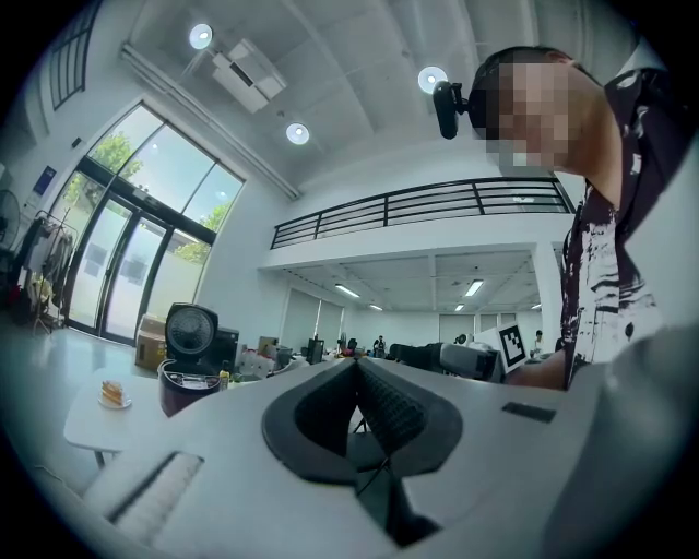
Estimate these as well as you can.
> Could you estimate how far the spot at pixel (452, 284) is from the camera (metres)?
About 3.630 m
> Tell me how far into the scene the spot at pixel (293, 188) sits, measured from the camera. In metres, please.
About 4.388 m
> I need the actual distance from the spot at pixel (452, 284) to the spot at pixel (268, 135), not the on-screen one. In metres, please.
About 6.459 m
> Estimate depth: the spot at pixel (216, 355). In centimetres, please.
About 224.8 cm
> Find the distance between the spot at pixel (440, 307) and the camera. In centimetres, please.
About 591.8 cm
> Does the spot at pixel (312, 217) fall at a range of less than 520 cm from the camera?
Yes
